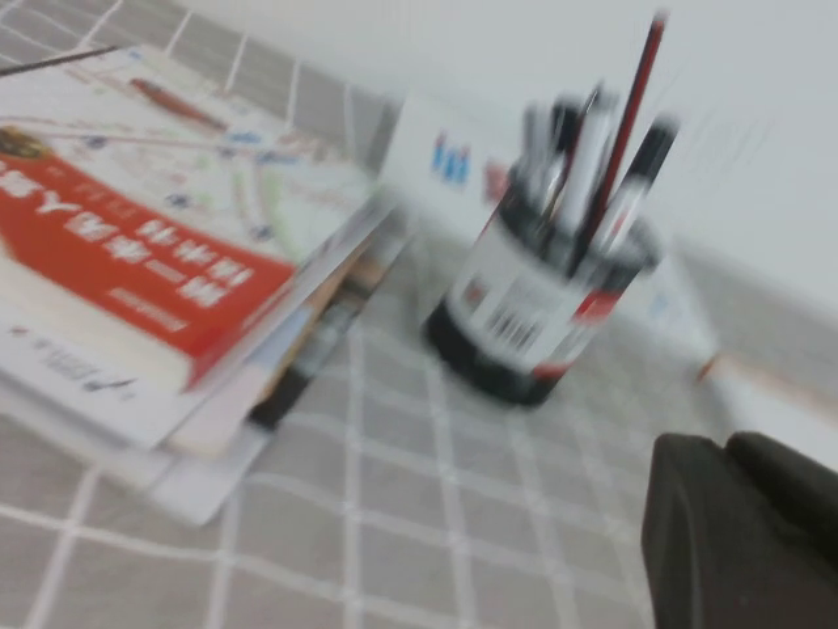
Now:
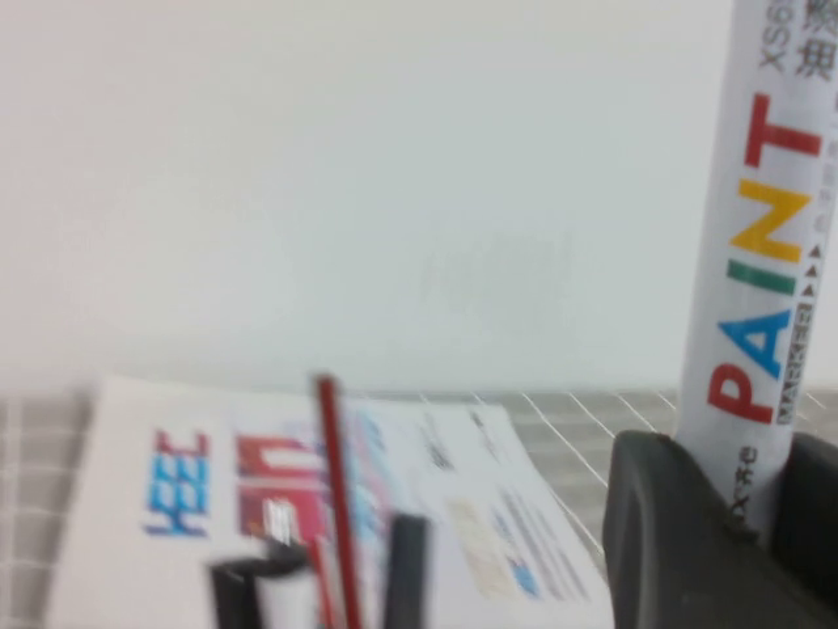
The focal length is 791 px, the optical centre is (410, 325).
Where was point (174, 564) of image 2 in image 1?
[447, 194]
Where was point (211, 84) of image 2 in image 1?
out of view
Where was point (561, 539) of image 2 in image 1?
[691, 305]
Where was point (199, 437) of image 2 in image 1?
[465, 147]
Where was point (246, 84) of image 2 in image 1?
out of view
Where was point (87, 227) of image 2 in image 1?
out of view
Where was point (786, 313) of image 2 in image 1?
out of view
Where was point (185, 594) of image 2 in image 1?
[453, 209]
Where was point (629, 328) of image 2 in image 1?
[793, 210]
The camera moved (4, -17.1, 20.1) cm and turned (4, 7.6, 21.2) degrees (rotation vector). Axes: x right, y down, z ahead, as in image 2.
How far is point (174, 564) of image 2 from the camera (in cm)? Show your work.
In image 1: (447, 194)
Lens distortion: small
With the camera's turn undone = (447, 194) rotated by (-4, -7.6, -21.2) degrees = (305, 263)
Parallax in y = 263 − 564 = -301 px
Pixels from centre = 263 − 325 = -62 px
Depth = (focal length × move down − pixels from centre × move ahead) / parallax = (791 × (-17.1) − (-62) × 20.1) / (-301) = (-13526.1 − (-1246.2)) / (-301) = -12279.9 / (-301) = 40.8 cm
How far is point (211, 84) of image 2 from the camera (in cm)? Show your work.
In image 1: out of view, so can't triangulate
Depth ≈ 47.2 cm
